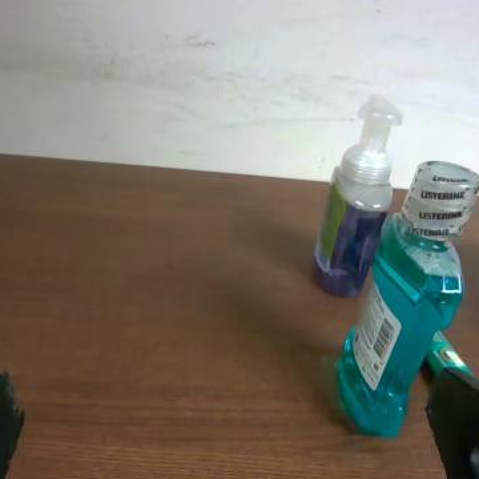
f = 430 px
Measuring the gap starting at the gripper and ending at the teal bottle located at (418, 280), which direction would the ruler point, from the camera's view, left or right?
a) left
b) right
b) right

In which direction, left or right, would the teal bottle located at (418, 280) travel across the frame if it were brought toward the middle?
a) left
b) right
a) left

